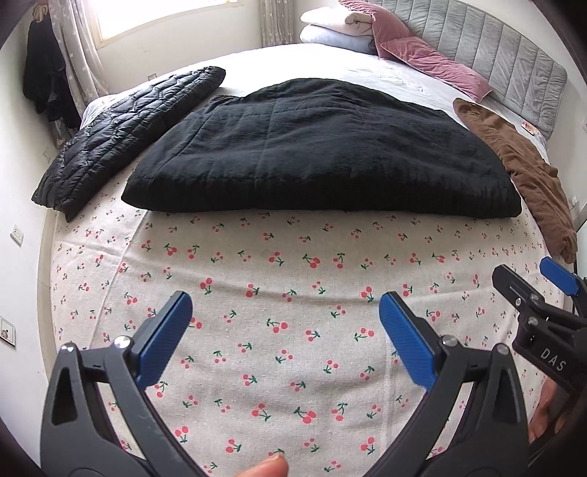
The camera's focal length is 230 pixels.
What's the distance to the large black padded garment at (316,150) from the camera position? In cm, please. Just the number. 27
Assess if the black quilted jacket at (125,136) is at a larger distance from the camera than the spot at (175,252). yes
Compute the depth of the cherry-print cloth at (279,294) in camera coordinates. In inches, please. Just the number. 9
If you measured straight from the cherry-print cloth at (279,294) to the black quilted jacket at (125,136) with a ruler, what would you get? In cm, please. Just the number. 42
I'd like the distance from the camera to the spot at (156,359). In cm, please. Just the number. 7
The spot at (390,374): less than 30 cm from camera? yes
